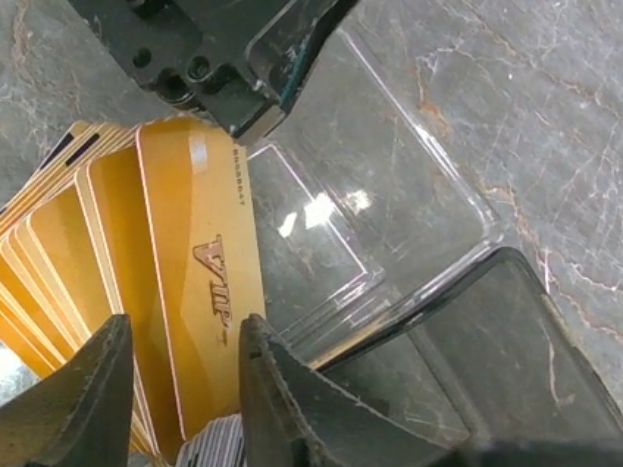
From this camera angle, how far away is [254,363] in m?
0.11

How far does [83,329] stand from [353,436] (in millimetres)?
88

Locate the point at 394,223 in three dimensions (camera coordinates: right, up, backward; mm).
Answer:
(31, 4, -261)

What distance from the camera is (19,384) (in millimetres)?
193

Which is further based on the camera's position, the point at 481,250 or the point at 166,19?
the point at 481,250

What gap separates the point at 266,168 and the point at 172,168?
9.2cm

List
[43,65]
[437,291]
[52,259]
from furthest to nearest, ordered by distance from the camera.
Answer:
[437,291] > [43,65] > [52,259]

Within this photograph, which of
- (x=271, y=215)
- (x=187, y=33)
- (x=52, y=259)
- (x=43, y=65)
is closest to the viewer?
(x=187, y=33)

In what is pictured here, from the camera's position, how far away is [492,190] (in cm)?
28.4

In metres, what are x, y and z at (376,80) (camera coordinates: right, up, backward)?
(0.025, 0.061, -0.265)

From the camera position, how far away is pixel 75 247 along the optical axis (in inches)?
5.66

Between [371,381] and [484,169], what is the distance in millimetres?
102

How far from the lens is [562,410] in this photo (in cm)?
28.6

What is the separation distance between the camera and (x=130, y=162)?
0.482 ft

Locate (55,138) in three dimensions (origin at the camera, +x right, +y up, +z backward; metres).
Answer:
(-0.087, 0.033, -0.207)

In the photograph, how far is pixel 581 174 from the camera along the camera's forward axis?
30.5 cm

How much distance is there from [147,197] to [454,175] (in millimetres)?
164

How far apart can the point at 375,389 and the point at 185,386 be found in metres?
0.12

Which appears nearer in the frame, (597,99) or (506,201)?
(506,201)

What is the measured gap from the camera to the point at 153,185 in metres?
0.14

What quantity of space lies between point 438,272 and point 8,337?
175 mm

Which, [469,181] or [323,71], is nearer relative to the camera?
[323,71]

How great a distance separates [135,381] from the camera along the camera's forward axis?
0.14m
